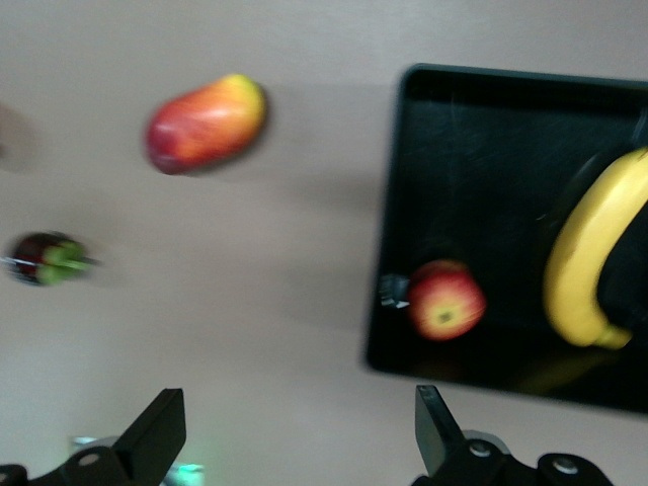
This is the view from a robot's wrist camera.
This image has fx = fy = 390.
Should I tell a person facing the camera to turn to their right from the mango to find the apple?
No
Which way should a virtual pan shift the view, right or left, so that the apple drifts toward the edge?
Left
If the image were cropped to keep only x < width / 2, would the mango be cut out?
No
